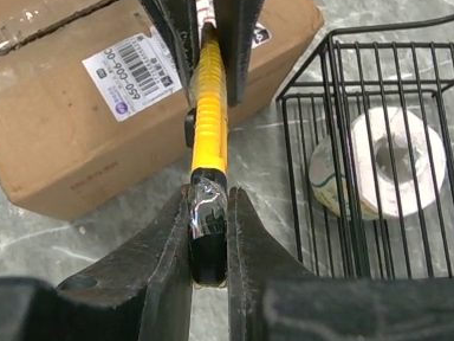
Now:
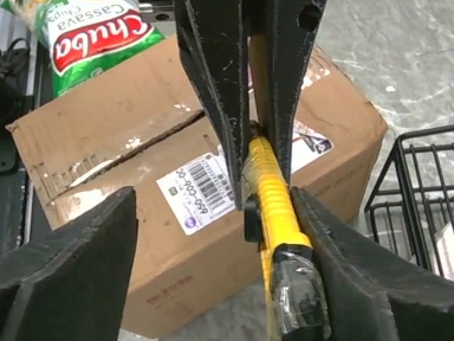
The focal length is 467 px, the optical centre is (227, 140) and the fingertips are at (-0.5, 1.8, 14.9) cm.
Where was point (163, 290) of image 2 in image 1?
[89, 176]
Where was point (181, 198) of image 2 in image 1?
[111, 81]
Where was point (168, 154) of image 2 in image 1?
[94, 32]
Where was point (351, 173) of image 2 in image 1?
[282, 65]
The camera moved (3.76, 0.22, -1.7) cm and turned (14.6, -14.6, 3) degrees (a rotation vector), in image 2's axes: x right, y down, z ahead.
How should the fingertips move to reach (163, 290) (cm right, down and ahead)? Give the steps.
In image 1: (89, 176)
Lens distortion: small
Corrected for the turn = (89, 176) rotated by (-14.6, 14.6, -3) degrees = (214, 302)
Parallax in x = 214 - 163 = 51 px
Pixels from centre = 214 - 227 = -13 px
Depth = (focal length * move right - pixels from centre * move ahead) / parallax = (467 * 3.76 - (-13) * (-1.7)) / 51 = (1755.92 - 22.1) / 51 = 1733.82 / 51 = 34.0 cm
Right of the camera = (x - centre x) * depth / focal length = (163 - 227) * 34.0 / 467 = -4.7 cm
Down from the camera = (y - centre y) * depth / focal length = (290 - 140) * 34.0 / 467 = 10.9 cm
Offset = (right, down, depth) - fingertips = (-4.7, 10.9, 34.0) - (-0.5, 1.8, 14.9) = (-4.2, 9.1, 19.1) cm
Between the fingers? no
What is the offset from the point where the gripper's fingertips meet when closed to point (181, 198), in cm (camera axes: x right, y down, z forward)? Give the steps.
In image 1: (111, 81)
Lens distortion: small
Corrected for the turn = (111, 81) rotated by (-14.6, 14.6, -3) degrees = (233, 204)
Parallax in x = 233 - 181 = 52 px
Pixels from centre = 233 - 227 = 6 px
Depth = (focal length * move right - pixels from centre * move ahead) / parallax = (467 * 3.76 - 6 * (-1.7)) / 52 = (1755.92 - (-10.2)) / 52 = 1766.12 / 52 = 34.0 cm
Right of the camera = (x - centre x) * depth / focal length = (181 - 227) * 34.0 / 467 = -3.3 cm
Down from the camera = (y - centre y) * depth / focal length = (198 - 140) * 34.0 / 467 = 4.2 cm
Offset = (right, down, depth) - fingertips = (-3.3, 4.2, 34.0) - (-0.5, 1.8, 14.9) = (-2.8, 2.4, 19.1) cm
Between the fingers? no
